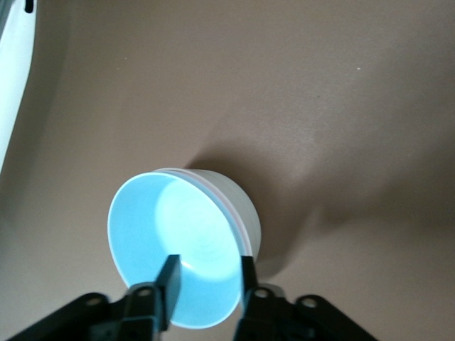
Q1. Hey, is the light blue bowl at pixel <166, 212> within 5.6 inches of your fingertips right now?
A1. yes

